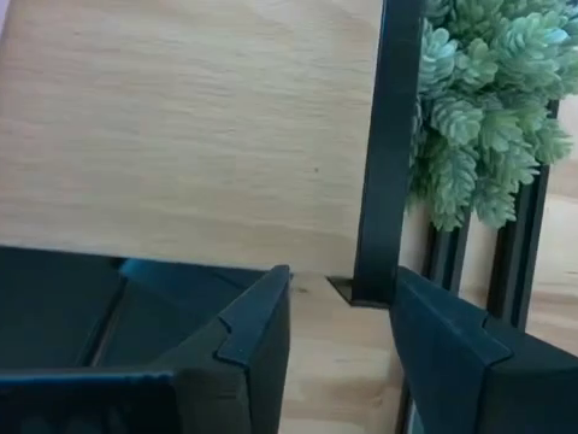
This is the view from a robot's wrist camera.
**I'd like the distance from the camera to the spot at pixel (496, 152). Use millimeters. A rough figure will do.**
~177 mm.

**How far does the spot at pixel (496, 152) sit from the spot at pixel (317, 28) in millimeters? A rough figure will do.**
~102 mm.

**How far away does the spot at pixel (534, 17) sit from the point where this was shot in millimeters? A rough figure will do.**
~143 mm.

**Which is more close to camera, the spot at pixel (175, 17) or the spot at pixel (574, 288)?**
The spot at pixel (175, 17).

